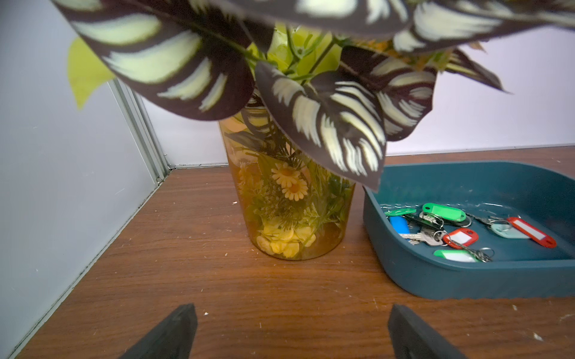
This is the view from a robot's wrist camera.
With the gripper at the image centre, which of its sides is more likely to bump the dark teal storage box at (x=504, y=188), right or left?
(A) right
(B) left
(A) right
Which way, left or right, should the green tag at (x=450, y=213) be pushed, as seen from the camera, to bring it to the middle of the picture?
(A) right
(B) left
(B) left
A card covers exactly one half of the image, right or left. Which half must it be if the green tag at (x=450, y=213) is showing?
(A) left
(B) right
(A) left
